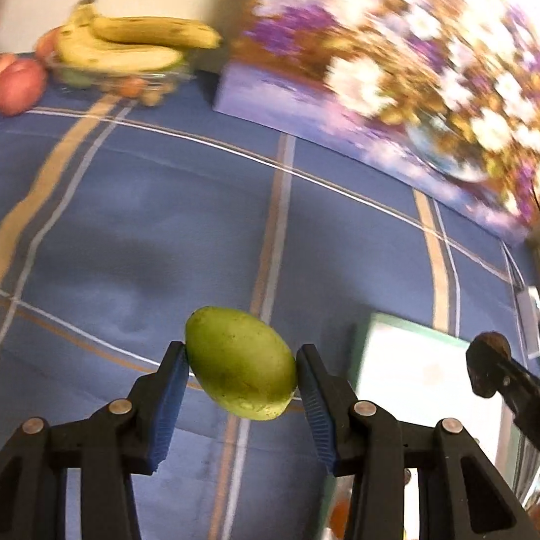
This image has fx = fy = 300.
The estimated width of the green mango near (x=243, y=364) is 0.049 m.
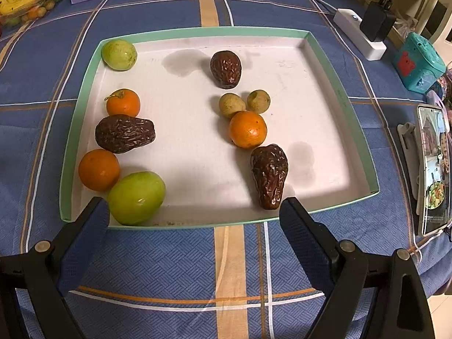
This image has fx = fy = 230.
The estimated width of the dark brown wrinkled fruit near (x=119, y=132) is 0.034 m.
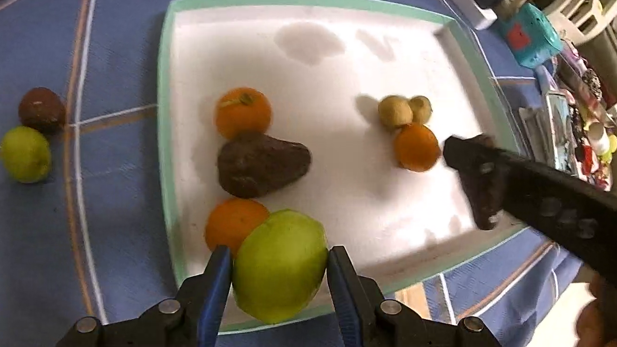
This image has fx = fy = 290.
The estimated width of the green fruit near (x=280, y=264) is 0.037 m.
